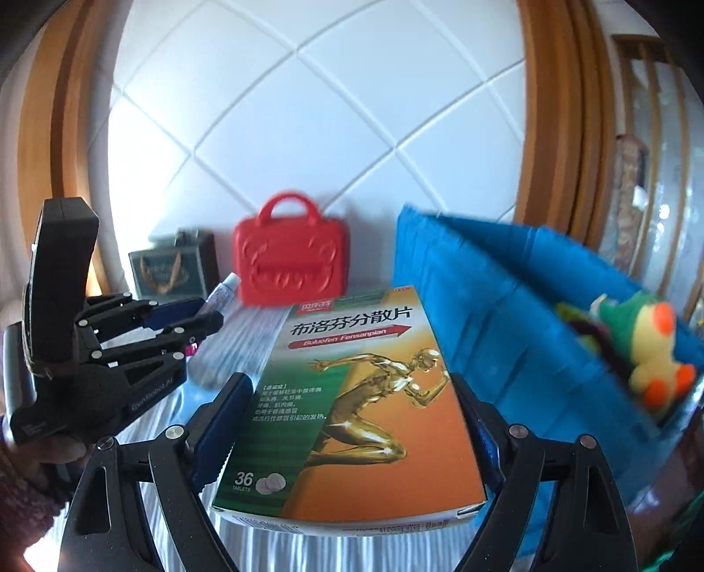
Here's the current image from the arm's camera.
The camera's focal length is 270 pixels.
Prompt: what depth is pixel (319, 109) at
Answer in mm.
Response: The camera is 619 millimetres from pixel (319, 109).

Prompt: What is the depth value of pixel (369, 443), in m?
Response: About 0.079 metres.

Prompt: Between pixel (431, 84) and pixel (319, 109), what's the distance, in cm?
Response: Around 35.2 centimetres.

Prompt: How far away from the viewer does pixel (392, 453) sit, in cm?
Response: Roughly 7.4 centimetres from the viewpoint.

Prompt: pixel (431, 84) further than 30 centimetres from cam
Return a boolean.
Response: true

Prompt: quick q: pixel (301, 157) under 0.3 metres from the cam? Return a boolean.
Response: false

